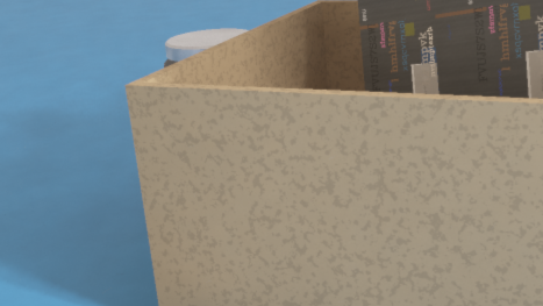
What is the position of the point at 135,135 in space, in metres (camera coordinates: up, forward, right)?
(0.011, 0.498, -0.083)

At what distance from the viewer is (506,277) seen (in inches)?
16.54

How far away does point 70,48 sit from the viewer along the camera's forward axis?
5.029 feet

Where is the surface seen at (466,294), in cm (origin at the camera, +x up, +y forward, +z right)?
(-7.7, 43.4, 10.6)

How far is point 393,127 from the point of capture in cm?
42.0

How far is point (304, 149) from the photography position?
448 millimetres

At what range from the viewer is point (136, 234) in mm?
697

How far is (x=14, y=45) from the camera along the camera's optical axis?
1604 mm

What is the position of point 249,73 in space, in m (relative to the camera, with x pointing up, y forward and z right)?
(0.060, 0.613, -0.017)

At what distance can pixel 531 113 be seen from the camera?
0.39m

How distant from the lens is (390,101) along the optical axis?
416mm

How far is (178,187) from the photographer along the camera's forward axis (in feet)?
1.63
